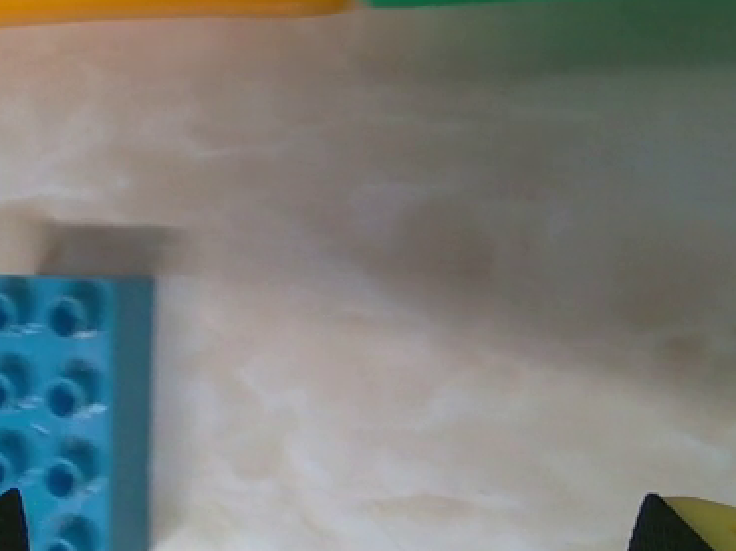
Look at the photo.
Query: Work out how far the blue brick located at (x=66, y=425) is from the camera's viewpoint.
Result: Maybe 15.7 cm.
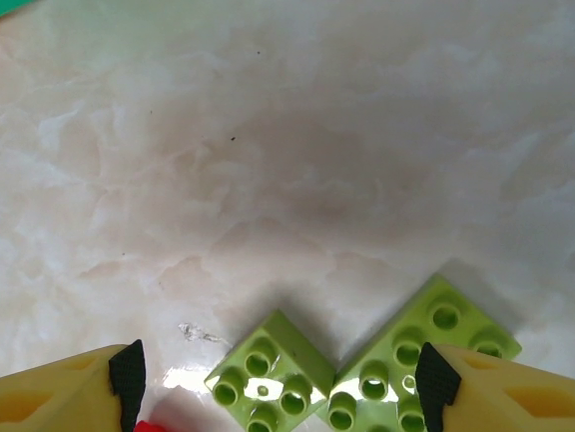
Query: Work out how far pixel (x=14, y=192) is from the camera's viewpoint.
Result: Maybe 17.0 cm.
